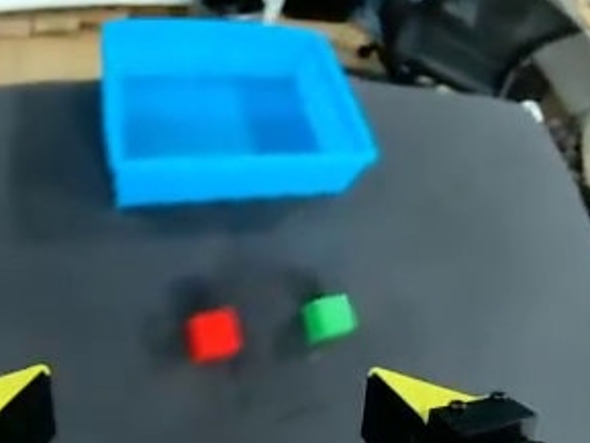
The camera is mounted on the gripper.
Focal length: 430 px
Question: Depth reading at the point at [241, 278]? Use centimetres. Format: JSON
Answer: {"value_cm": 35.6}

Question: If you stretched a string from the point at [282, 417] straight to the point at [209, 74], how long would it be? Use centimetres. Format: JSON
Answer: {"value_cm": 34.5}

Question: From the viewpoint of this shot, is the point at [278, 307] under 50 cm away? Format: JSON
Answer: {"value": true}

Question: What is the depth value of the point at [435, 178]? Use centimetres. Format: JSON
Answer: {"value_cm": 51.2}

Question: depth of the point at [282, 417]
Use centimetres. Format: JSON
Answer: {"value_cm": 31.8}

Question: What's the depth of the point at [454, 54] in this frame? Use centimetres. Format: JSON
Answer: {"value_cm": 125.7}

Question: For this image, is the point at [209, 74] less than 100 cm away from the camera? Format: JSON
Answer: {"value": true}

